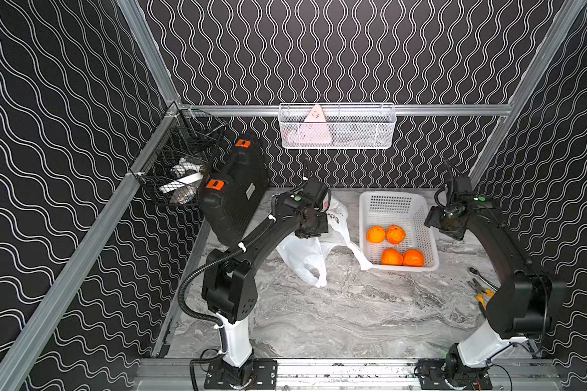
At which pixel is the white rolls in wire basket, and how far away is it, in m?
(187, 175), 0.764 m
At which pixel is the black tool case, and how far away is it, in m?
(230, 200), 0.898 m
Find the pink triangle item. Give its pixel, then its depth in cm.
(315, 129), 88.0 cm
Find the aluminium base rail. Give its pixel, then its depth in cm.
(292, 375), 77.0 cm
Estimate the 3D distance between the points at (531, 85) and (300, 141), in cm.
78.2
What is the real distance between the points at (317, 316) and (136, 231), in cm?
59.9
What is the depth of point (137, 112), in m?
0.767
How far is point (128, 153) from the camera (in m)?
0.727
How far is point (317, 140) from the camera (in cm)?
91.0
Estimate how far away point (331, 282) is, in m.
0.945
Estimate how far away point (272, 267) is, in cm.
97.7
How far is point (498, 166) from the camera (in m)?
1.046
